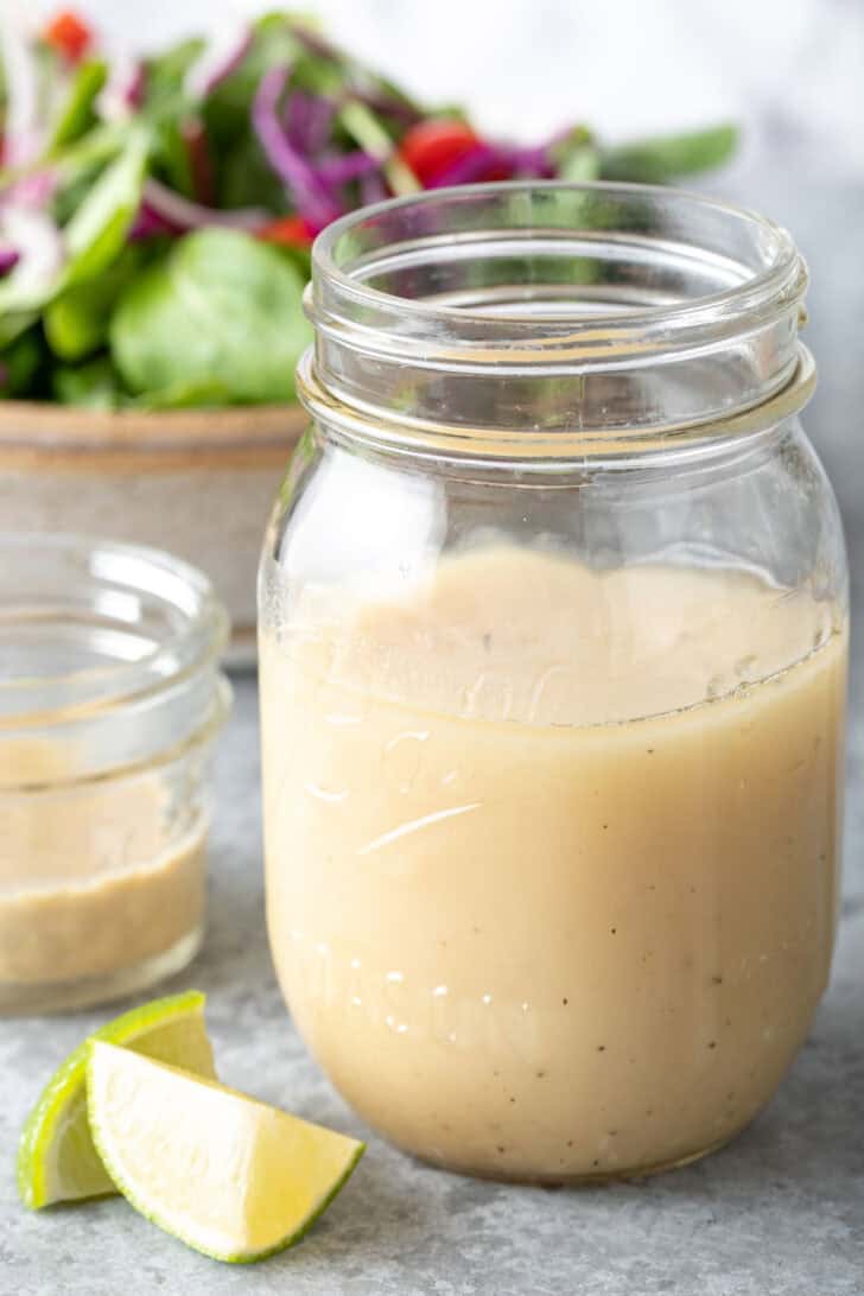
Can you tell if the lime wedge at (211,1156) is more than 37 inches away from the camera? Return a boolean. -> False
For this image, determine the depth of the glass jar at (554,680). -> 16.3 inches
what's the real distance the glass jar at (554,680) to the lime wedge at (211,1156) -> 3.3 inches
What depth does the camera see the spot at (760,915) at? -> 17.0 inches
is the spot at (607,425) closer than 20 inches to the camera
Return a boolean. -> True
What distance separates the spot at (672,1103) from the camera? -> 17.1 inches
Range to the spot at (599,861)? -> 16.5 inches
